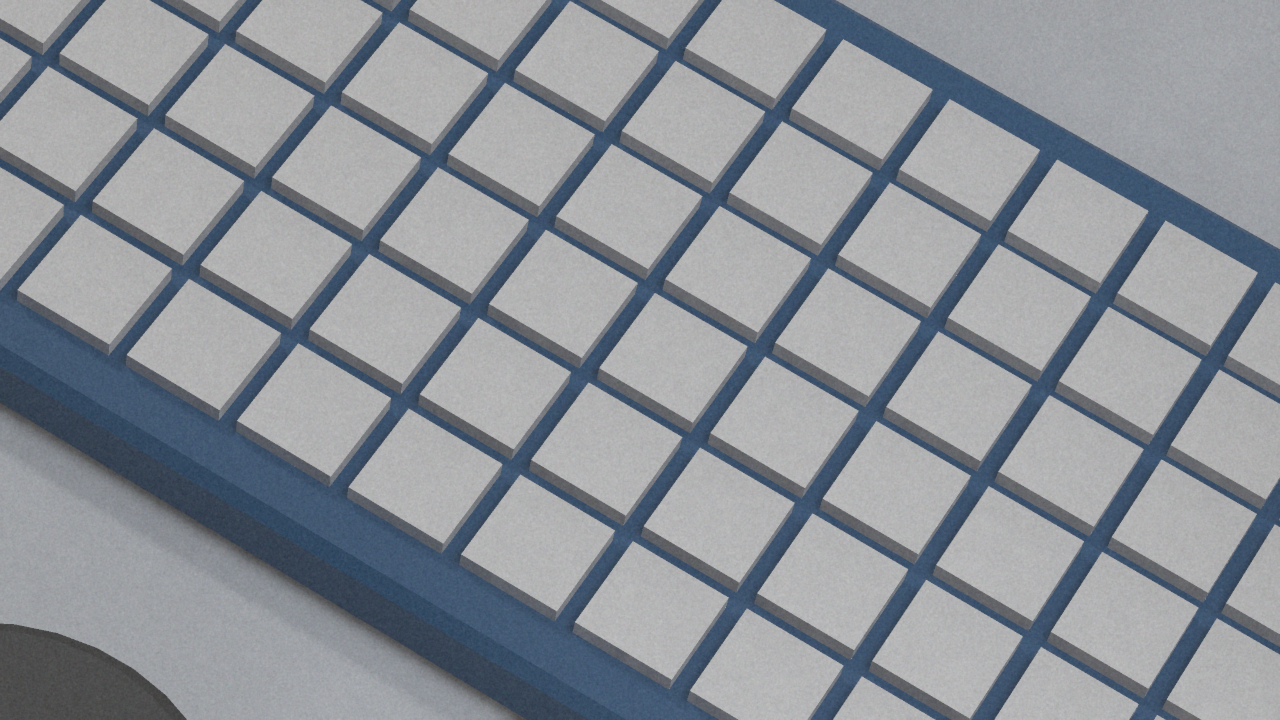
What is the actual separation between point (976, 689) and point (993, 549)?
0.076 ft

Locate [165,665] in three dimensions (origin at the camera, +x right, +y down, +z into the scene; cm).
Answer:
(-6.8, 4.3, 65.2)

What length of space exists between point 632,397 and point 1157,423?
0.078 m

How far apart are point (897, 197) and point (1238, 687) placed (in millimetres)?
93

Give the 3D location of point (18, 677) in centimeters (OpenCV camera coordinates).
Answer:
(-7.2, 3.7, 52.7)

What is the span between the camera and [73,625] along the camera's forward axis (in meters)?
0.653

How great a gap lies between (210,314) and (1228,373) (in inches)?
5.99

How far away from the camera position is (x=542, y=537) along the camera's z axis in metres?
0.651

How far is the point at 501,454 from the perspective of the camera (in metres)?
0.661

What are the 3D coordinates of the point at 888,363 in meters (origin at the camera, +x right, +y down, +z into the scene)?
(0.037, 0.001, 0.675)

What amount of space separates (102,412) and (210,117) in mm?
52

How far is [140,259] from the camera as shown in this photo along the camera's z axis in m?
0.667

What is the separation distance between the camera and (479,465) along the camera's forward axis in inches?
25.84

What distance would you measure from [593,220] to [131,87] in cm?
7.2

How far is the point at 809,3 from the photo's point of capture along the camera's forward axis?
2.334 ft

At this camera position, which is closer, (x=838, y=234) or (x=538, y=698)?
(x=538, y=698)

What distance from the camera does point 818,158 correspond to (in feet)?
2.272

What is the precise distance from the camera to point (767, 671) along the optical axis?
0.645 m

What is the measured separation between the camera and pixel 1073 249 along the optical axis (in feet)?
2.263
